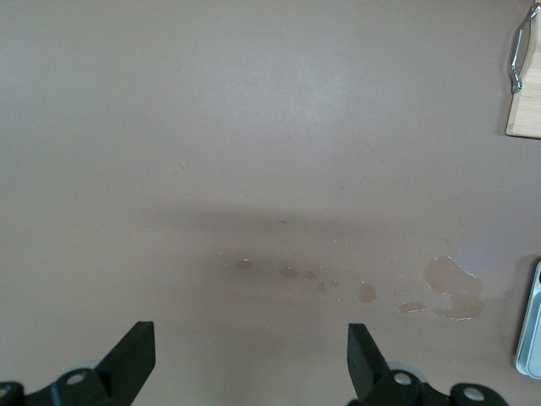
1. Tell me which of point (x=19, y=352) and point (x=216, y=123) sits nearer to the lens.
point (x=216, y=123)
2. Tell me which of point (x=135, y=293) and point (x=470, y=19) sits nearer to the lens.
point (x=470, y=19)
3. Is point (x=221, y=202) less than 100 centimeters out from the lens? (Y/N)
Y
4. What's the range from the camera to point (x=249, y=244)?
53.3 centimeters
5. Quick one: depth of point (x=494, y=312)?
54.2 centimeters
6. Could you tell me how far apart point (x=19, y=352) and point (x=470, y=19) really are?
91.5 centimeters
